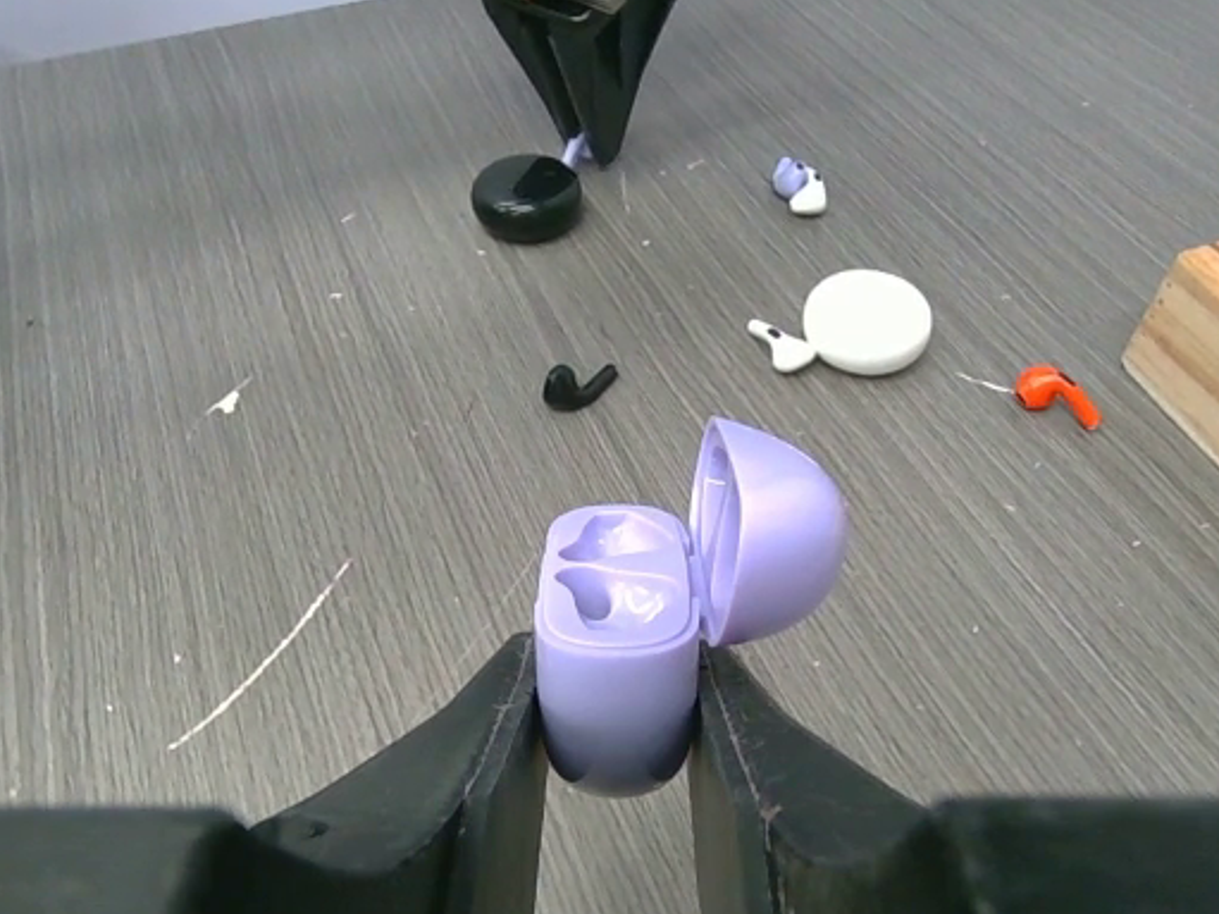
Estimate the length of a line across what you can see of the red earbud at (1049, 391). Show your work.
Actual span ~ 2.8 cm
Opposite edges: (1018, 381), (1095, 406)
Span in the image = sqrt((1095 - 1018)**2 + (406 - 381)**2) = 81 px
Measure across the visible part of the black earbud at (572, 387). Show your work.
Actual span ~ 2.6 cm
Opposite edges: (542, 387), (609, 387)
Span in the image = 609 - 542 = 67 px
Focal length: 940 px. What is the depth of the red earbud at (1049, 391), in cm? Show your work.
Depth = focal length * actual span / span in the image = 940 * 2.8 / 81 = 32.5 cm
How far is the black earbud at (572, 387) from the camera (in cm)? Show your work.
Depth = focal length * actual span / span in the image = 940 * 2.6 / 67 = 36.5 cm
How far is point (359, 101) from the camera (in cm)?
48.9
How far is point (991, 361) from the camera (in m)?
0.366
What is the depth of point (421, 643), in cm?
29.2
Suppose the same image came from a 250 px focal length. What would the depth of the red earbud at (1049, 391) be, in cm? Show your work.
Depth = focal length * actual span / span in the image = 250 * 2.8 / 81 = 8.6 cm
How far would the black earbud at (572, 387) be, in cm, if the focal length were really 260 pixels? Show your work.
Depth = focal length * actual span / span in the image = 260 * 2.6 / 67 = 10.1 cm
